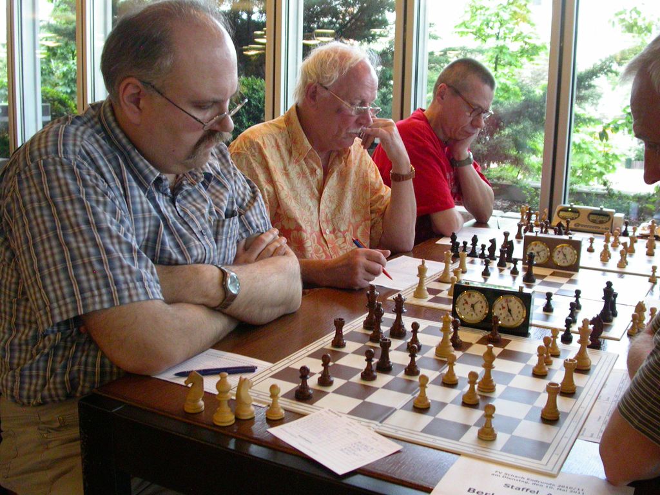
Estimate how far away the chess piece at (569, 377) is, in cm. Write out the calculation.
Opposite edges: (568, 358), (568, 395)
Actual size: about 5.4 cm
Size in pixels = 395 - 358 = 37 px
Focal length: about 720 px
Distance = focal length * actual size / size in pixels = 720 * 5.4 / 37 = 105.1 cm
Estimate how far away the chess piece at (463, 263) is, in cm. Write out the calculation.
Opposite edges: (462, 250), (462, 273)
Actual size: about 5.8 cm
Size in pixels = 273 - 250 = 23 px
Distance = focal length * actual size / size in pixels = 720 * 5.8 / 23 = 181.6 cm
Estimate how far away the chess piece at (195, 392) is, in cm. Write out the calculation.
Opposite edges: (194, 371), (194, 413)
Actual size: about 5.9 cm
Size in pixels = 413 - 371 = 42 px
Distance = focal length * actual size / size in pixels = 720 * 5.9 / 42 = 101.1 cm
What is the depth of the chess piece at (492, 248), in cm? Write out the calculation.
Opposite edges: (492, 238), (492, 260)
Actual size: about 6.1 cm
Size in pixels = 260 - 238 = 22 px
Distance = focal length * actual size / size in pixels = 720 * 6.1 / 22 = 199.6 cm
